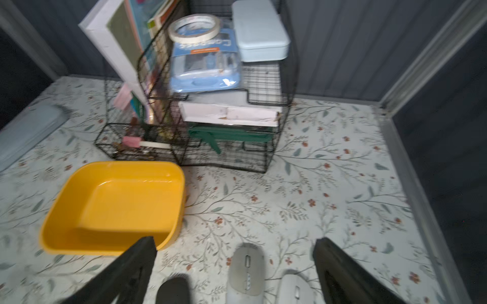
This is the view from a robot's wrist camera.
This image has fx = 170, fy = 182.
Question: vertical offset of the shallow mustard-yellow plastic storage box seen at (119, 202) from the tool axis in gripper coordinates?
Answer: The gripper should go 18.4 centimetres down.

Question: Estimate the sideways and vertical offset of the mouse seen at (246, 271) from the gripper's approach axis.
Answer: It's 1.4 centimetres right and 22.6 centimetres down.

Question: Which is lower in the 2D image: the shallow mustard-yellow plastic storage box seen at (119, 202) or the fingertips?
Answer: In the 2D image, the fingertips appear lower than the shallow mustard-yellow plastic storage box seen at (119, 202).

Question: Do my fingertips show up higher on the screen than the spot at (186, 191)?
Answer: No.

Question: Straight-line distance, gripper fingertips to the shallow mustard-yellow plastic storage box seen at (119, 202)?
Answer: I'd put it at 39.9 centimetres.

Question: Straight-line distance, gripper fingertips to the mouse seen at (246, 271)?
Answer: I'd put it at 25.5 centimetres.

